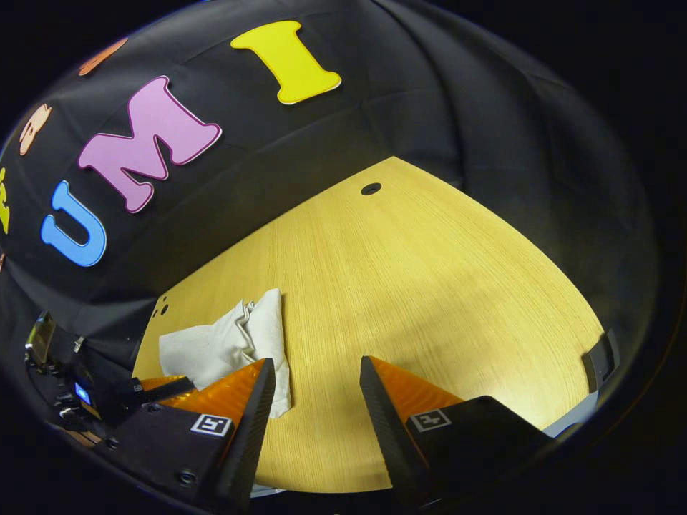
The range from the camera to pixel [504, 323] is 0.21 metres.
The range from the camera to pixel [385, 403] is 0.09 metres.
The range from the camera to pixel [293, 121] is 0.50 metres.
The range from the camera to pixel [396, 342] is 0.27 metres.
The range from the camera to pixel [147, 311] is 0.76 metres.
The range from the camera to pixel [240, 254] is 0.67 metres.
